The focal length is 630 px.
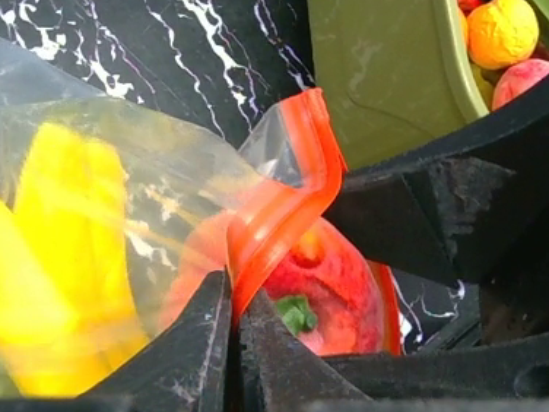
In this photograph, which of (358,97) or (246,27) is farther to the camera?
(246,27)

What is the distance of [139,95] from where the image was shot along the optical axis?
0.427 m

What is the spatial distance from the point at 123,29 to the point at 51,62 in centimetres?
6.1

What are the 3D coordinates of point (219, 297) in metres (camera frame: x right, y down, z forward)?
(-0.011, 0.018, 0.122)

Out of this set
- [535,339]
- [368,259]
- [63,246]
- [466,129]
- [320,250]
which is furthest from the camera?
[63,246]

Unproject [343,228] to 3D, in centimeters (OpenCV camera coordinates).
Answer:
(2.3, 0.8, 21.8)

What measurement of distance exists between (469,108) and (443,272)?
6.33 inches

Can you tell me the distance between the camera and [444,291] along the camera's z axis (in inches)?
21.86

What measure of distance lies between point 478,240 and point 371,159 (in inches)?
9.30

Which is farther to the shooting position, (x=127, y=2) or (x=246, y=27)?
(x=246, y=27)

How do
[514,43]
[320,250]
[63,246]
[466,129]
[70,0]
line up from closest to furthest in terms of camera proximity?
[320,250] < [466,129] < [63,246] < [70,0] < [514,43]

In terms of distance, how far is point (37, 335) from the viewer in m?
0.235

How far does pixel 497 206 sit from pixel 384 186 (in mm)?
37

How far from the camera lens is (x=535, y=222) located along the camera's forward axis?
0.683ft

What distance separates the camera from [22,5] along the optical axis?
0.394m

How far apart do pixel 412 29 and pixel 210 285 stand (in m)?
0.310

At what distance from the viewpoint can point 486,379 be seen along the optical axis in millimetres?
136

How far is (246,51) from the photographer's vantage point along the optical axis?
493 millimetres

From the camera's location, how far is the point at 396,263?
0.742 ft

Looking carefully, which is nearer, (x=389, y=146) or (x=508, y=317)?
(x=508, y=317)

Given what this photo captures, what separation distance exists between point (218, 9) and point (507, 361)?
0.407 metres

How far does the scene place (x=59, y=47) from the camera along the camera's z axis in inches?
15.85

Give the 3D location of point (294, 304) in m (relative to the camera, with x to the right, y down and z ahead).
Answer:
(0.005, 0.028, 0.177)
